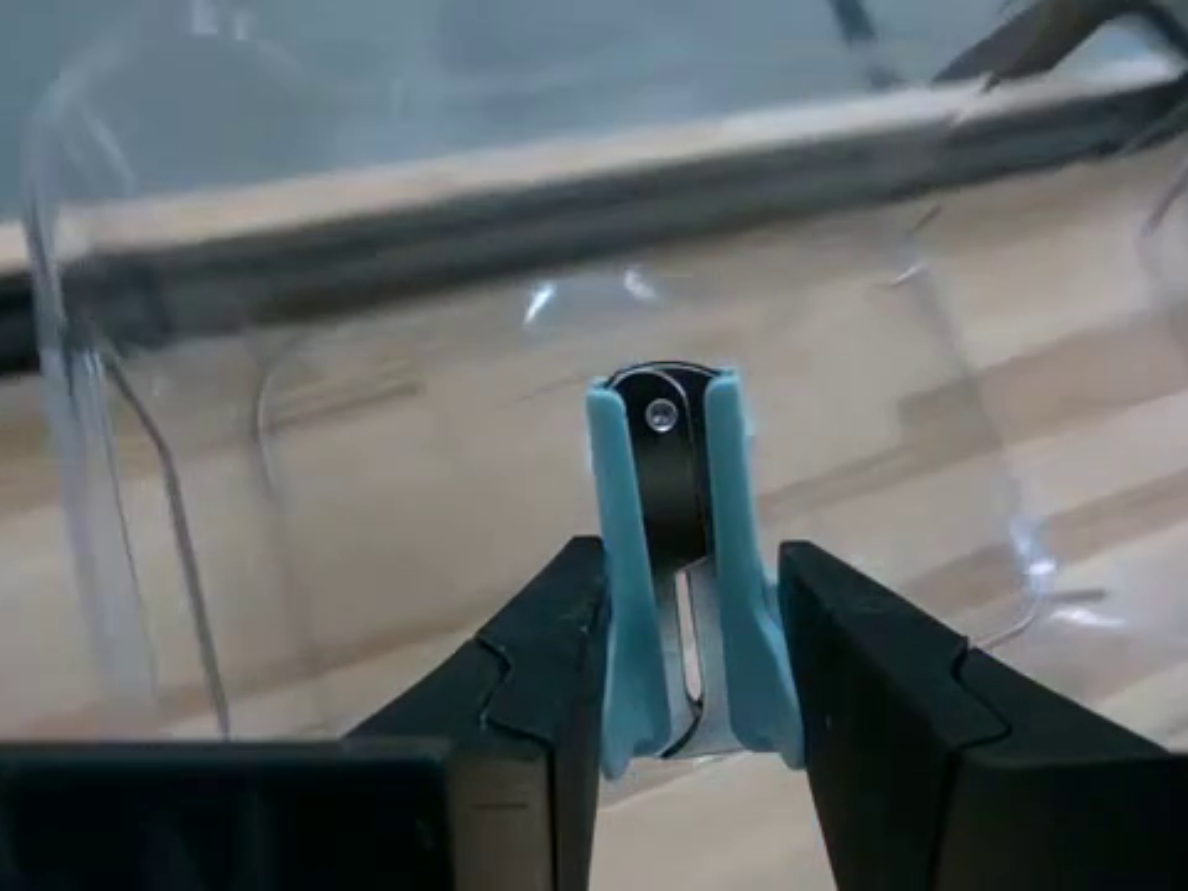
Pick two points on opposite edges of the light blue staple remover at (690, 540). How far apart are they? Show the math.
Physical size ≈ 5.3 cm
Edge pixels: (681, 363), (702, 754)
Size in pixels = √((702 − 681)² + (754 − 363)²) = 392 px
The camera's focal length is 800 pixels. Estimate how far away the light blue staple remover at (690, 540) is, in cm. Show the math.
Distance = focal length × physical size ÷ size in pixels = 800 × 5.3 ÷ 392 = 10.8 cm
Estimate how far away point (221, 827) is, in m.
0.035
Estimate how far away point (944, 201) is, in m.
0.304
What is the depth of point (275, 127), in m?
0.242
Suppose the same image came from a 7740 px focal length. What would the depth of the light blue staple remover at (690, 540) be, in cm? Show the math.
Distance = focal length × physical size ÷ size in pixels = 7740 × 5.3 ÷ 392 = 104.6 cm
